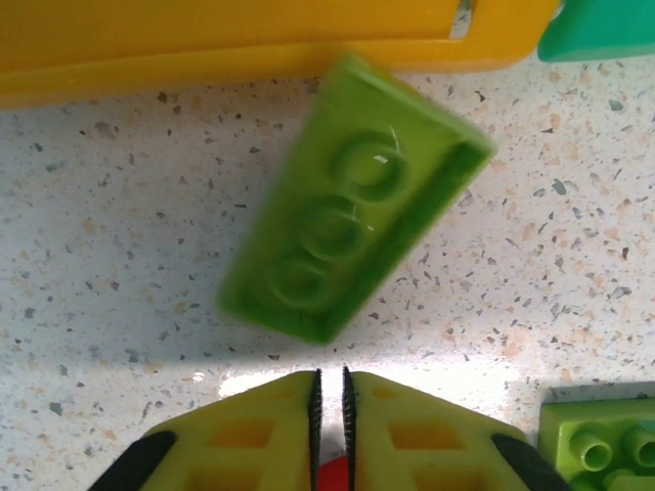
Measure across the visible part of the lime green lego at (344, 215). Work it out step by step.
Actual span ≈ 3.4 cm
Opposite edges: (279, 176), (407, 252)
Apparent span = sqrt((407 - 279)^2 + (252 - 176)^2) = 149 px
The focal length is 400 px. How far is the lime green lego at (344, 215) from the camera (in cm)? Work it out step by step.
Distance = focal length * actual span / apparent span = 400 * 3.4 / 149 = 9.1 cm
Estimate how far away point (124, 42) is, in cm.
6.8
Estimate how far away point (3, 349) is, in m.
0.11
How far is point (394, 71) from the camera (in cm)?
7.6
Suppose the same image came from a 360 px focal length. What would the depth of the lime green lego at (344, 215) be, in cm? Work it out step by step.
Distance = focal length * actual span / apparent span = 360 * 3.4 / 149 = 8.2 cm
